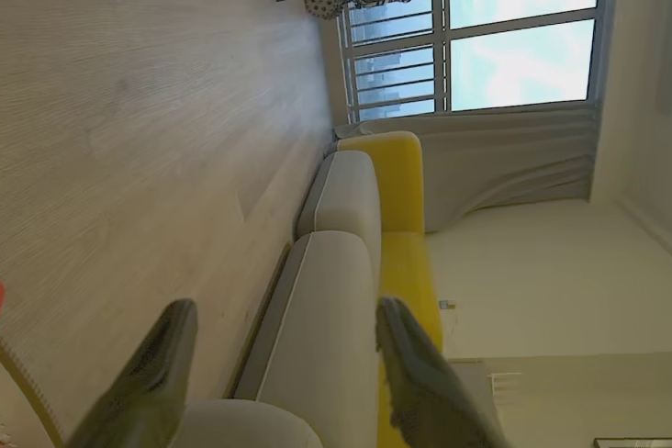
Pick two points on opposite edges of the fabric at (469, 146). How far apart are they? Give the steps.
Physical size ≈ 77.5 cm
Opposite edges: (466, 112), (475, 208)
Size in pixels = √((475 - 466)² + (208 - 112)²) = 96 px
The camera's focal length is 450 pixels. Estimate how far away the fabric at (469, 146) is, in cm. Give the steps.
Depth = focal length × physical size / size in pixels = 450 × 77.5 / 96 = 363.3 cm
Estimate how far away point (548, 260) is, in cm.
306.9
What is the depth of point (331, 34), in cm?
344.4
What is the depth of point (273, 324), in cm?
139.8
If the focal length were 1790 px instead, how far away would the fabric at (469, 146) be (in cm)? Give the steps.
Depth = focal length × physical size / size in pixels = 1790 × 77.5 / 96 = 1445.1 cm
